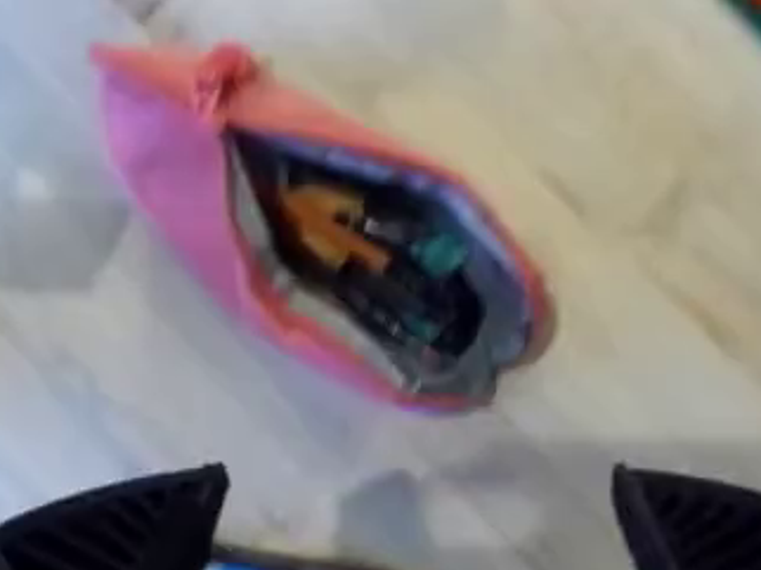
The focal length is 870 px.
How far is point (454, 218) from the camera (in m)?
0.330
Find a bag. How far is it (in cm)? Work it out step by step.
Pixel: (341, 242)
Edges: (103, 104), (531, 356)
Size in the image = √((531 − 103)² + (356 − 104)²) = 497 px
True size ≈ 21.8 cm
Depth = focal length × true size / size in the image = 870 × 21.8 / 497 = 38.2 cm
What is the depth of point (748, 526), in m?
0.156
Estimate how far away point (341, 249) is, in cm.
38.0
